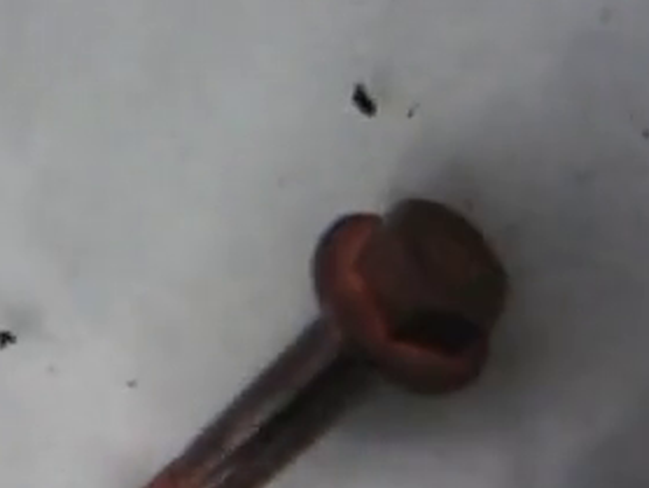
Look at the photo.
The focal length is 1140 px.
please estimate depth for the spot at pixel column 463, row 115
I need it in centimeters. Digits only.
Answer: 10.9
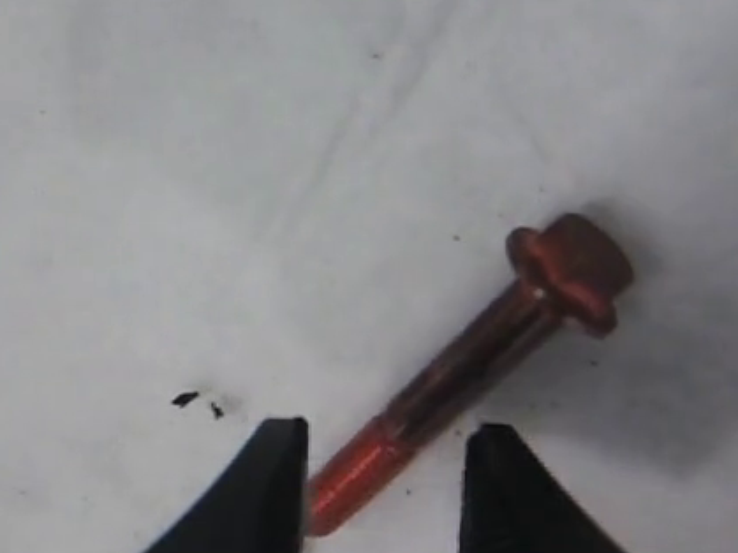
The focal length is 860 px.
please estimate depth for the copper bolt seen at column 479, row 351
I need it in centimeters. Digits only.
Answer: 13.5
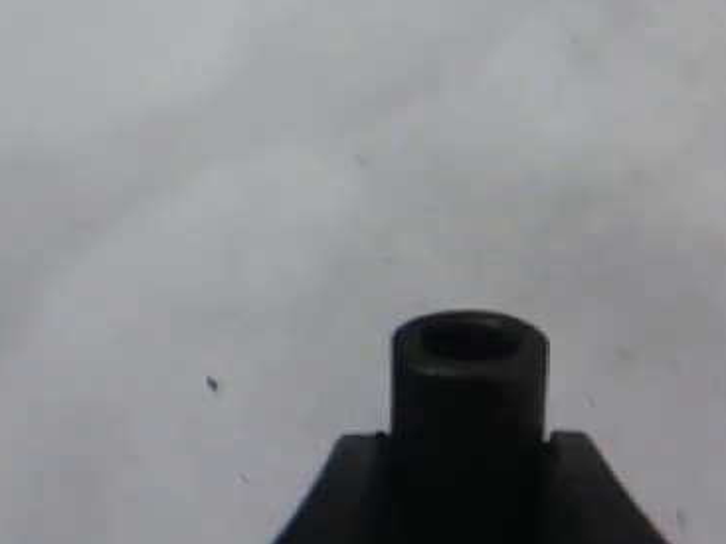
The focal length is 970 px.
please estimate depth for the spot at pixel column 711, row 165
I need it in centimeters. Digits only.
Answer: 24.0
